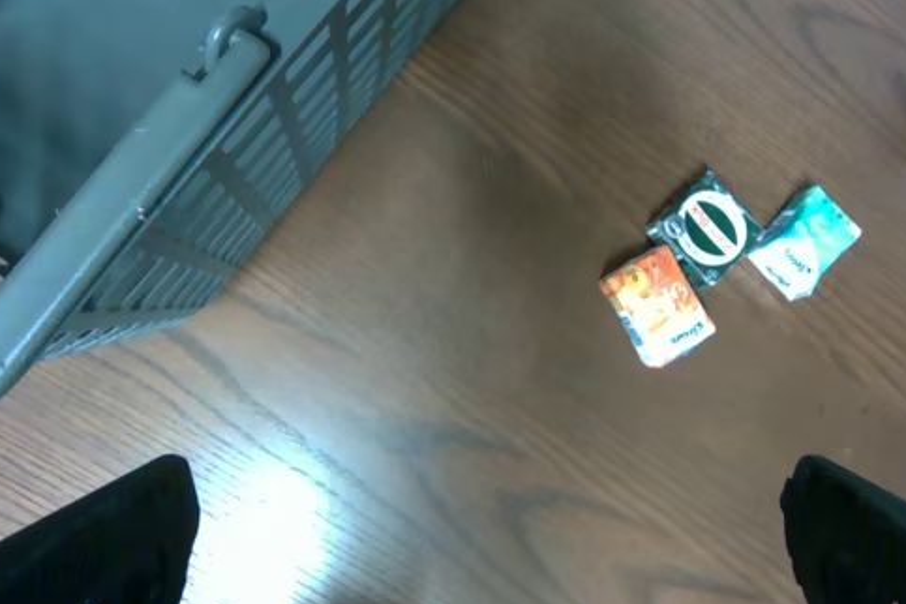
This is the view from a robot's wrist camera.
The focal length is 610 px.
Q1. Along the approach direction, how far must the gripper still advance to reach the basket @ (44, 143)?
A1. approx. 33.3 cm

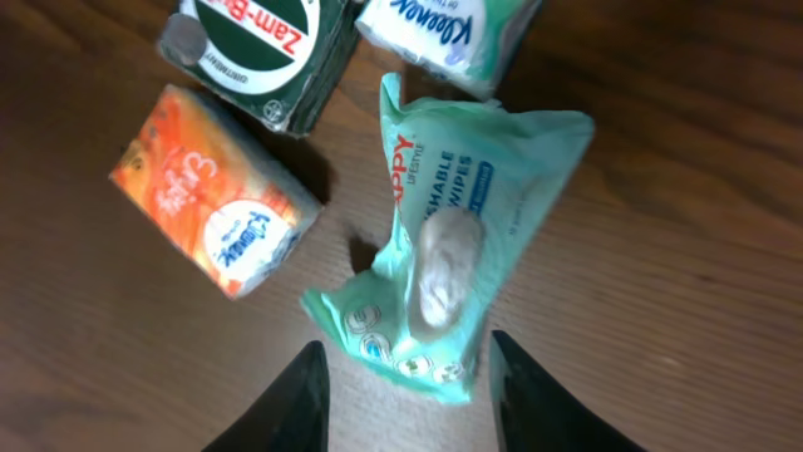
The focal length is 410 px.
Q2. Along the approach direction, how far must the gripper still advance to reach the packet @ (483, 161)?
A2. approx. 5.4 cm

